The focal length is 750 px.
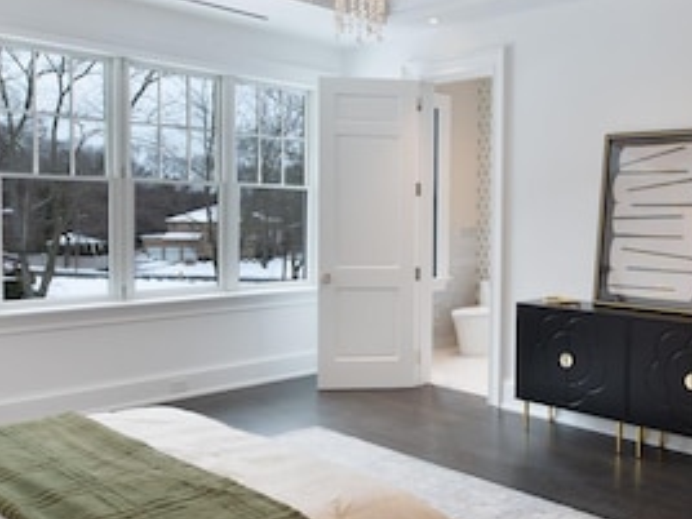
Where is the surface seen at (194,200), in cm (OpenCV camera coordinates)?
(-104, -43, 572)

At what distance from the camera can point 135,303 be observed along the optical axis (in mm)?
5340

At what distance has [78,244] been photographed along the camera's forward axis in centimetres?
526

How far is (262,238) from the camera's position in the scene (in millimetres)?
6139

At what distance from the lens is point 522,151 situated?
4885mm

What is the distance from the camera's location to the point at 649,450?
408cm

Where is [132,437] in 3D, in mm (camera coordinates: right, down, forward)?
(-654, 568, 2564)

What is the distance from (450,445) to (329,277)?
1.83 m

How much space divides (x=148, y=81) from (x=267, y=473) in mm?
3900

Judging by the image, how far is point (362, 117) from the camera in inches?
223

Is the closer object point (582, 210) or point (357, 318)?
point (582, 210)

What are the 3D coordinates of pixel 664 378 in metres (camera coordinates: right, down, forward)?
(1.70, 0.63, 3.78)

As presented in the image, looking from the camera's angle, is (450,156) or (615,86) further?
(450,156)

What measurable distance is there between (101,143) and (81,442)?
3217 mm

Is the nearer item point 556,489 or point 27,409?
point 556,489

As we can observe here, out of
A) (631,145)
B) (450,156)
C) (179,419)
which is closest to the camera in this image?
(179,419)

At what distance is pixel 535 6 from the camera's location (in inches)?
184

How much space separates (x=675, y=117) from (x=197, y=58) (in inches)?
131

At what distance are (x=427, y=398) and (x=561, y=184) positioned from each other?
182cm

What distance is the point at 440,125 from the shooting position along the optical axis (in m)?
7.18

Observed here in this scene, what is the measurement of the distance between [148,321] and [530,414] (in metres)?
2.67

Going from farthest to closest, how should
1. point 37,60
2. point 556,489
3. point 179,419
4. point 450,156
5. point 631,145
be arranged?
point 450,156 → point 37,60 → point 631,145 → point 556,489 → point 179,419

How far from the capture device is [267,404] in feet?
17.5
